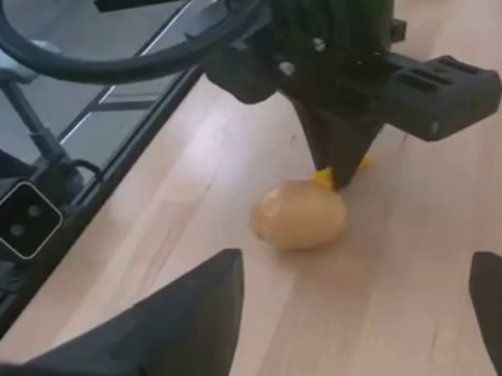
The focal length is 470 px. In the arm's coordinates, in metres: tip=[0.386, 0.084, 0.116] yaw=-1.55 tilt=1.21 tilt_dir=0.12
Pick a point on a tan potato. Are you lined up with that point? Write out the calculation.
Tan potato: at (301, 210)
Spot straight below the gripper: below the picture
Offset right in the picture ≈ -0.040 m
Offset up in the picture ≈ 0.125 m
Picture right, in the arm's axes = (cos(yaw), sin(yaw)) = (cos(-1.55), sin(-1.55)) = (0.021, -1.000)
Picture up, in the arm's axes = (-sin(yaw), cos(yaw)) = (1.000, 0.021)
Move = offset right · picture right + offset up · picture up = -0.040 · (0.021, -1.000) + 0.125 · (1.000, 0.021) = (0.124, 0.043) m
Target = tip + move = (0.386, 0.084) + (0.124, 0.043) = (0.510, 0.127) m
Length of the move = √(0.124² + 0.043²) = 0.131 m
Lined up (within 0.02 m)? 0.131 ≥ 0.02, so no
